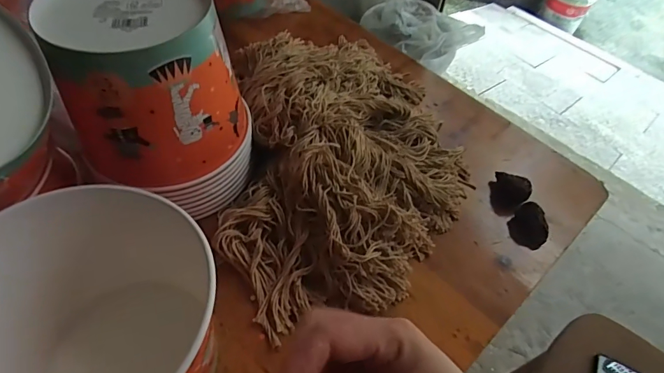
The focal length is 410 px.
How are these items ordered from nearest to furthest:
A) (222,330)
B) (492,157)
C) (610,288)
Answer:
(222,330), (492,157), (610,288)

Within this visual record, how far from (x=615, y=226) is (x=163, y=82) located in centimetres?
143.6

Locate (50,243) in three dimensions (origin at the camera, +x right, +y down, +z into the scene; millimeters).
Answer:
(-202, 41, 291)

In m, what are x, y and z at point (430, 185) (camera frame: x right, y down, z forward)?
(0.103, -0.001, 0.426)

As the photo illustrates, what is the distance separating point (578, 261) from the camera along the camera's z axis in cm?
117.4

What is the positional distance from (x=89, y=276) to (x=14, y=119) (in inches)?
5.03

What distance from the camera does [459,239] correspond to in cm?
42.8

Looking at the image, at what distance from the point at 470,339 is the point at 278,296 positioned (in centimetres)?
17.7

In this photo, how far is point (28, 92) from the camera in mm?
260

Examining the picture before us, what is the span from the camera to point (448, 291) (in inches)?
15.19

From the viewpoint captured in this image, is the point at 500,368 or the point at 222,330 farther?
the point at 500,368

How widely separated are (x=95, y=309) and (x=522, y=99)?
5.788 ft

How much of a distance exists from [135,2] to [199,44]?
7.3cm

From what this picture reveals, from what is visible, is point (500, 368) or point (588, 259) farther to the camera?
point (588, 259)

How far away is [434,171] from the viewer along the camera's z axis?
0.45 metres

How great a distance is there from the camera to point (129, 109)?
305mm

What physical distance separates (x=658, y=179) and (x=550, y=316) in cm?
86.6

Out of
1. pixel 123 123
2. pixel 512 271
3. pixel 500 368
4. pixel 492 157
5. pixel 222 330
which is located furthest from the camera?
pixel 500 368

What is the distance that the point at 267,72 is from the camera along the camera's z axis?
18.25 inches

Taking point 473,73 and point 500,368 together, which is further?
point 473,73

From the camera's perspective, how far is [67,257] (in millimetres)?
301

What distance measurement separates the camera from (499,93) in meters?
1.71

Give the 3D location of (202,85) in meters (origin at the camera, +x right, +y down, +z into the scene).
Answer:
(-0.103, -0.081, 0.326)
